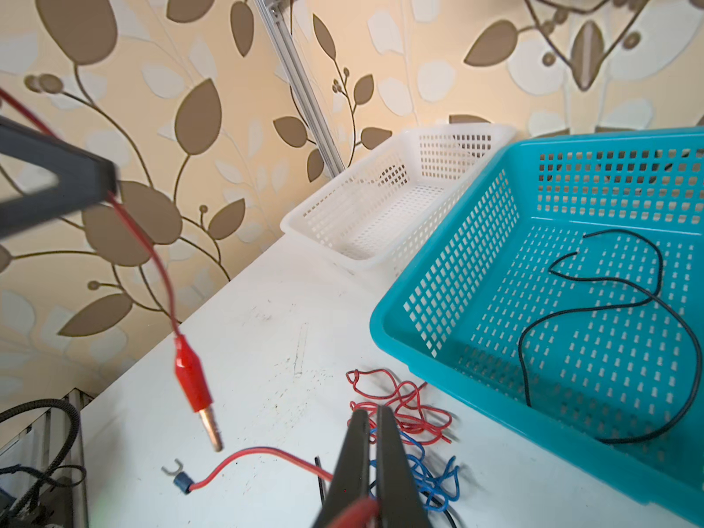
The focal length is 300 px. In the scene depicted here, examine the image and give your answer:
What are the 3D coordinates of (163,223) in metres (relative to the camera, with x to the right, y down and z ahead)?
(-0.384, -0.078, 0.625)

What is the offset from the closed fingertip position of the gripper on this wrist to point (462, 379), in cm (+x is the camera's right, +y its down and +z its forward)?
(7.2, 2.6, 11.0)

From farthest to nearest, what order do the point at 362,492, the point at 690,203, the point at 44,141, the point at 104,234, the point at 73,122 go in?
the point at 104,234
the point at 73,122
the point at 690,203
the point at 44,141
the point at 362,492

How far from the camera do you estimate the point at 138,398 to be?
509mm

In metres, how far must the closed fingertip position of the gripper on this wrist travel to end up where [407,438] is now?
0.218

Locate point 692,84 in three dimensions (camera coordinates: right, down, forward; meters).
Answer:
(0.400, -0.196, 0.321)

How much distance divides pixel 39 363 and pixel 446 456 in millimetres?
694

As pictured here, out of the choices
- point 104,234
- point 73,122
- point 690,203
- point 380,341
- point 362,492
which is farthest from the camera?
point 104,234

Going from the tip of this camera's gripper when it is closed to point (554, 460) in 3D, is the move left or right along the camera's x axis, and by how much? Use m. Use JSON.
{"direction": "right", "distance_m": 0.159}

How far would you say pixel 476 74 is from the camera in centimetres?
45.0

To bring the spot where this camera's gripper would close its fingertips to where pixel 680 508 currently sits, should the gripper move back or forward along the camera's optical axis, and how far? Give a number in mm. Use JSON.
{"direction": "forward", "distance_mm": 30}

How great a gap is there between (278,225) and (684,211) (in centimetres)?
74.4

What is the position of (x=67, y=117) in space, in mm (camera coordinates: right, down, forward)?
(-467, -225, 508)

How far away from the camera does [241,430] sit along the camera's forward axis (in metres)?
0.382

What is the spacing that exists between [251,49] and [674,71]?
0.728 meters

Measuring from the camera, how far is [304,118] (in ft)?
2.534

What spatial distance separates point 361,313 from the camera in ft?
1.446

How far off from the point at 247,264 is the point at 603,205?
71.0 centimetres

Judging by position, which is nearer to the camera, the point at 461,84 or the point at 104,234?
the point at 461,84

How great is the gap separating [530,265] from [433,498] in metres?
0.275

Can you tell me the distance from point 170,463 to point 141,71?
60.4 centimetres

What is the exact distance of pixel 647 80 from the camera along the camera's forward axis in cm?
34.0

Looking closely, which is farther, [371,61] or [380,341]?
[371,61]

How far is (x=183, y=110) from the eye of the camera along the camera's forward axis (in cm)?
60.5

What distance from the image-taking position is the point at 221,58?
627 millimetres

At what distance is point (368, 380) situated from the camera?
1.175 feet

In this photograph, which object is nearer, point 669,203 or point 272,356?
point 669,203
